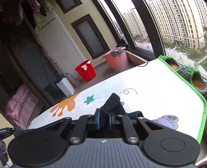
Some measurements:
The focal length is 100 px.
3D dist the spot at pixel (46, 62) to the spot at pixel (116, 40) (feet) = 5.3
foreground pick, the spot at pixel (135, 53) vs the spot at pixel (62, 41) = spot at pixel (135, 53)
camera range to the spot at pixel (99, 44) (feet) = 6.6
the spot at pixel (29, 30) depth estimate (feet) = 4.9
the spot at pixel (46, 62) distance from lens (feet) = 6.2
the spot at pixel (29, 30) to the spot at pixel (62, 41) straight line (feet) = 3.1
